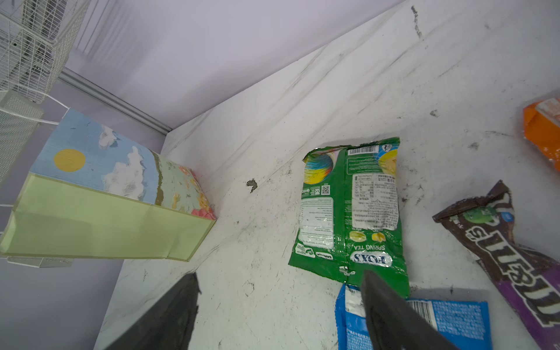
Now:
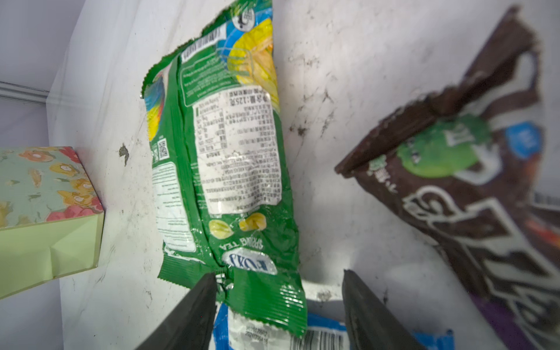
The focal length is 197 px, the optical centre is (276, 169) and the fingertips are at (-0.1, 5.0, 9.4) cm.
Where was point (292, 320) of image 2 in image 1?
[400, 292]
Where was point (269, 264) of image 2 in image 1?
[388, 258]
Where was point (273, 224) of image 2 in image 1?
[390, 239]
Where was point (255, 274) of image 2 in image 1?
[373, 266]
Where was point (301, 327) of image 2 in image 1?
[405, 296]
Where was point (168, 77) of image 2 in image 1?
[337, 158]
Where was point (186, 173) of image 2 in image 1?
[340, 204]
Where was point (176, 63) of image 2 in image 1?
[344, 154]
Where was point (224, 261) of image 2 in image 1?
[349, 258]
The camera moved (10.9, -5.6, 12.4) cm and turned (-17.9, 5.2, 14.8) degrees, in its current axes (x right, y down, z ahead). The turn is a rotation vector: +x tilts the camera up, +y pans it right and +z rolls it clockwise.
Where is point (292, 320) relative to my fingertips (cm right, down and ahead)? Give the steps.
Same point in image 1: (400, 292)
Lens distortion: small
With the camera's turn undone = (400, 292) rotated by (17.9, -5.2, -14.8) degrees = (381, 188)
Shift in y = 188 − 320 = -132 px
Pixels from centre = 188 − 169 = 19 px
Depth = (focal length × move down − pixels from centre × move ahead) / shift = (197 × (-5.6) − 19 × 12.4) / (-132) = (-1103.2 − 235.6) / (-132) = -1338.8 / (-132) = 10.1 cm
Right of the camera ≈ 0.8 cm
Down from the camera ≈ 7.2 cm
Offset = (right, down, depth) − fingertips = (0.8, 7.2, 10.1) − (-0.1, 5.0, 9.4) = (0.9, 2.2, 0.7) cm
Would closing now pinch that exact spot? no
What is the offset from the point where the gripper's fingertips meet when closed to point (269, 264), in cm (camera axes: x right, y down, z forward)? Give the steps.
Same point in image 1: (388, 258)
Lens distortion: small
With the camera's turn undone = (388, 258) rotated by (17.9, -5.2, -14.8) degrees = (369, 164)
Shift in x = 369 − 269 = 100 px
Pixels from centre = 369 − 276 = 93 px
Depth = (focal length × move right − pixels from centre × move ahead) / shift = (197 × 10.9 − 93 × 12.4) / 100 = (2147.3 − 1153.2) / 100 = 994.1 / 100 = 9.9 cm
Right of the camera ≈ -0.3 cm
Down from the camera ≈ 4.5 cm
Offset = (right, down, depth) − fingertips = (-0.3, 4.5, 9.9) − (-0.1, 5.0, 9.4) = (-0.2, -0.5, 0.5) cm
Would closing now pinch that exact spot? maybe
